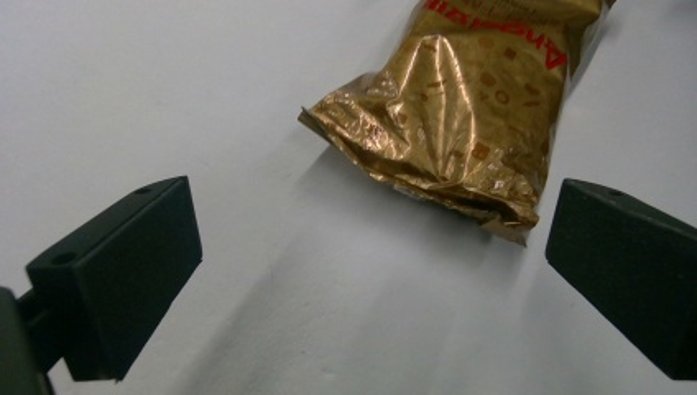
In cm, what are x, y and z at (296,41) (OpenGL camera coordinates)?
(-2.7, 8.3, -19.0)

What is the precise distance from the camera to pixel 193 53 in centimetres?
18.6

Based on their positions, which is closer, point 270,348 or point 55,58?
point 270,348

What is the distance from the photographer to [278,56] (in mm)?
184

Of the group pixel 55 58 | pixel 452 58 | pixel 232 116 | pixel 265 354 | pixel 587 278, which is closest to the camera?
pixel 587 278

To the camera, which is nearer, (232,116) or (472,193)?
(472,193)

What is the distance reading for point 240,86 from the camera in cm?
17.3

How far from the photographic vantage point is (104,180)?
5.67 inches

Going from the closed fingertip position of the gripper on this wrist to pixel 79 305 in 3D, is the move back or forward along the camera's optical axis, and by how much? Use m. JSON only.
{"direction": "back", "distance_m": 0.054}

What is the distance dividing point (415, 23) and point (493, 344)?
0.126m

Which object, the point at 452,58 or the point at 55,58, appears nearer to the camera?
the point at 452,58

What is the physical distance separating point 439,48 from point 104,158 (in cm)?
14.6

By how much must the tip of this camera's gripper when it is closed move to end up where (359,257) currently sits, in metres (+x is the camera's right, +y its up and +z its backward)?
(-0.006, -0.015, -0.015)

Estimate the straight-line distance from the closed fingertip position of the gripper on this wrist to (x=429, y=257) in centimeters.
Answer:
2.8

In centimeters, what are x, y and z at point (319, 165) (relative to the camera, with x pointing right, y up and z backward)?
(-1.1, 1.3, -14.8)

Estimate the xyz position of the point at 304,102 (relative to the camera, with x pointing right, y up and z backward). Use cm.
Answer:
(-2.0, 4.4, -16.7)

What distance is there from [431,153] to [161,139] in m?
0.115

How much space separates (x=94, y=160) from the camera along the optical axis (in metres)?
0.149

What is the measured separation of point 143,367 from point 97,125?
111mm

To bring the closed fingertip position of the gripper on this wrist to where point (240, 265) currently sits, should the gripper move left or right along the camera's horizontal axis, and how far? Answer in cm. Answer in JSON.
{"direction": "left", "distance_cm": 4.8}

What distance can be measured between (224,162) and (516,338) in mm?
126

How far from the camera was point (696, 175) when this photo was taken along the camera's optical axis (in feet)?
0.484

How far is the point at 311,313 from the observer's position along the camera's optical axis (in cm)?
11.7

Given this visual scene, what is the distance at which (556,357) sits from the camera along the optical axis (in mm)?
110

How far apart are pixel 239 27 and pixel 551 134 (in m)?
0.167

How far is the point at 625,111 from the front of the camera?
0.166 meters

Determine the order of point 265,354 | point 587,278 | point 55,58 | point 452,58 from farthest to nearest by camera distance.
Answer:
point 55,58 → point 452,58 → point 265,354 → point 587,278
